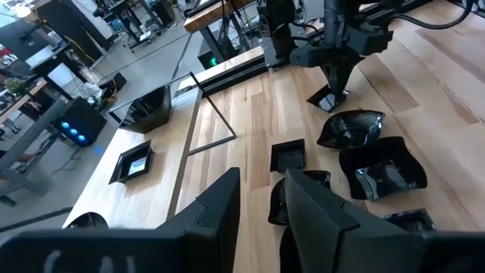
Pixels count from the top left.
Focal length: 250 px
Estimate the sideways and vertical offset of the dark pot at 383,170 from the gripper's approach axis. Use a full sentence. Aligning the claw with the dark pot at 383,170 in the gripper frame takes 196mm right and 113mm down.
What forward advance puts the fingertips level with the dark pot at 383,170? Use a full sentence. In the pointing direction, the distance still to close between the jaws and the dark pot at 383,170 is 231mm.
